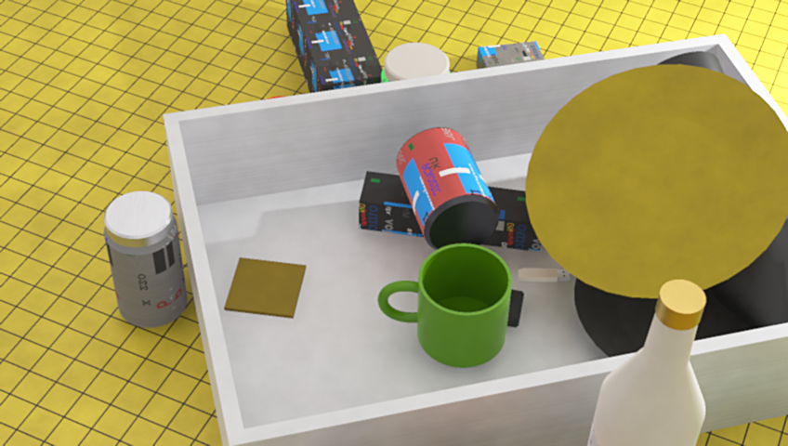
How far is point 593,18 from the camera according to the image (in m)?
1.548

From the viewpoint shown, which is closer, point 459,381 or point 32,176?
point 459,381

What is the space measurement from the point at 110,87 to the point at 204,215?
0.246 metres

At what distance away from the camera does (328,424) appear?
0.955 m

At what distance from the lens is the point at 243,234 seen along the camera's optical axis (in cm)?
126.0

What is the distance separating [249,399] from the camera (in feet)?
3.655

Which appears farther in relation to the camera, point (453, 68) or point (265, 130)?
point (453, 68)

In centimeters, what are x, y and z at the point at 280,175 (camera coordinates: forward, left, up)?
(128.8, 11.8, 5.0)

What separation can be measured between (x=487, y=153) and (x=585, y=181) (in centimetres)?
18.2

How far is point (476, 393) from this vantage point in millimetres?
979

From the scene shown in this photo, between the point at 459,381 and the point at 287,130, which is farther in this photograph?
the point at 287,130

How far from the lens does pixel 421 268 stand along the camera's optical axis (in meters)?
1.111

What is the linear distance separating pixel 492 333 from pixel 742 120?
31.1 centimetres

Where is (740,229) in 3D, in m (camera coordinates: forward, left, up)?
(1.109, -0.310, -0.006)

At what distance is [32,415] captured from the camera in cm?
109.9

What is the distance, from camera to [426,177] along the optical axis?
116.9 centimetres

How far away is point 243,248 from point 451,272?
0.736 feet
